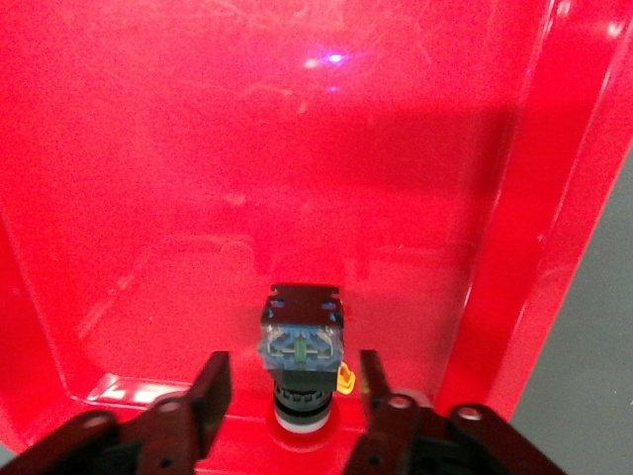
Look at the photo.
displacement to the red tray seen at <247, 147>, fingertip origin, gripper axes
A rough figure will do. -> 2 cm left, 10 cm up and 1 cm back
In camera terms, does the TCP go up or down to point at the red button seen at <302, 332>? -> up
Depth reading at the red button seen at <302, 332>? A rough figure will do. -> approximately 15 cm
